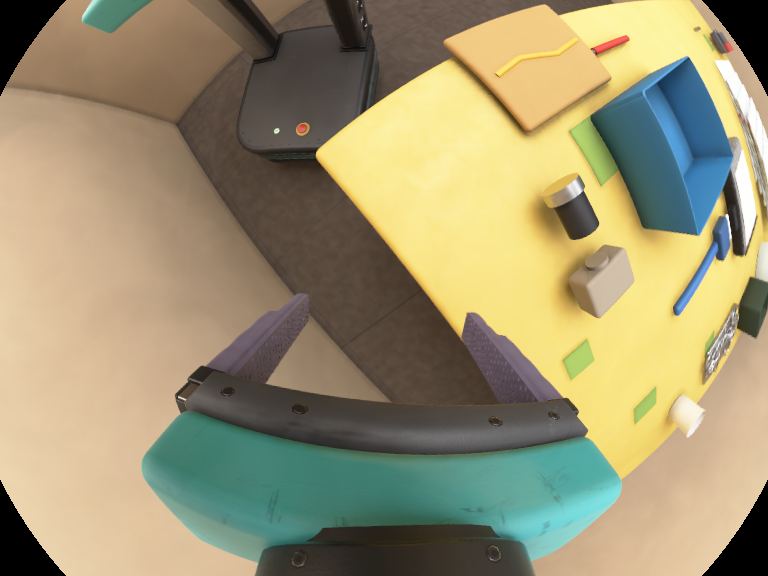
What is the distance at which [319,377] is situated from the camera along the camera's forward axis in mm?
905

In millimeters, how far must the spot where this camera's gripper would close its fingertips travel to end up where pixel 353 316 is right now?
942

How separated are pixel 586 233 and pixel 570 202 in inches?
1.69

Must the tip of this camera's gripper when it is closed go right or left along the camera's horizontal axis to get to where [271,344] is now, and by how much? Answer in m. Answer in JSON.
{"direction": "left", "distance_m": 0.063}

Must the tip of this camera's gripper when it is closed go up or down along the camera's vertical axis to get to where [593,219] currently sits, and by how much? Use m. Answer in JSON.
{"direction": "up", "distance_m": 0.104}

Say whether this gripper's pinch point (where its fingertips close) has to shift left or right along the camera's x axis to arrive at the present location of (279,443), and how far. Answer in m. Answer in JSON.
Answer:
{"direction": "left", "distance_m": 0.028}

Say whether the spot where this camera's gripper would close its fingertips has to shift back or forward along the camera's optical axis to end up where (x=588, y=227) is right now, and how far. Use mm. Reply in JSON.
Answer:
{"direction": "forward", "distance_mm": 24}

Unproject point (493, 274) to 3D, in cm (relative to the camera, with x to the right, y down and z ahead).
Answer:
(14.9, -1.8, 33.1)

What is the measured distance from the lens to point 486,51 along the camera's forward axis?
231 millimetres

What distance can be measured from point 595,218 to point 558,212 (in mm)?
50

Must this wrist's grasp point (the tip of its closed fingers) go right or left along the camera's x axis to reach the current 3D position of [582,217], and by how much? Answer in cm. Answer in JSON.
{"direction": "right", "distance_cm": 22.6}

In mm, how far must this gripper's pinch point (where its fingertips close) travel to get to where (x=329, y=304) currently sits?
954

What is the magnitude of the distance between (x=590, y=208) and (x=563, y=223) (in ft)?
0.135

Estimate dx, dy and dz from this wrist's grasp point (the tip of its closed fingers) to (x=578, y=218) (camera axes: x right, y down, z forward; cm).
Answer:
(22.2, -10.4, 2.6)

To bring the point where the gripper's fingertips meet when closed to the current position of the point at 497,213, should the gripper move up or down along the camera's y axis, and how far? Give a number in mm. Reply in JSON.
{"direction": "up", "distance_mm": 122}

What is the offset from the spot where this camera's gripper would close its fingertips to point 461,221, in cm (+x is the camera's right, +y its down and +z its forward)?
(9.8, -11.0, 11.1)

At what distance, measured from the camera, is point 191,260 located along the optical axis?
2.218 feet

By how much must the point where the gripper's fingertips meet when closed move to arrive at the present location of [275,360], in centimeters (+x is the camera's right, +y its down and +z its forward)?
(-6.5, 1.8, -7.1)

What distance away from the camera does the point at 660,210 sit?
0.220 m

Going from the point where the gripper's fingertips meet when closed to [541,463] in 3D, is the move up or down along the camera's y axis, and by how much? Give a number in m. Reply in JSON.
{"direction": "down", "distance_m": 0.022}
